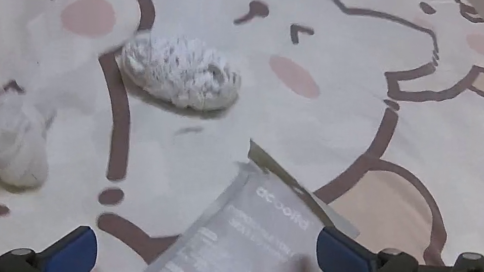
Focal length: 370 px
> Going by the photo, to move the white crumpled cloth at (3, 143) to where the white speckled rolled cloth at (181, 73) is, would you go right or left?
right
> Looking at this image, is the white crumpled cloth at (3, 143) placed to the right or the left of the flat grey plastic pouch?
left
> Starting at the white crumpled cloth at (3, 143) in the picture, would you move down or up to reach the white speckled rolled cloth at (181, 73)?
up
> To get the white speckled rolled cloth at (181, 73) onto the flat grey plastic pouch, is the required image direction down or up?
down
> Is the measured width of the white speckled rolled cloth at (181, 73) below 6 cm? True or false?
True.
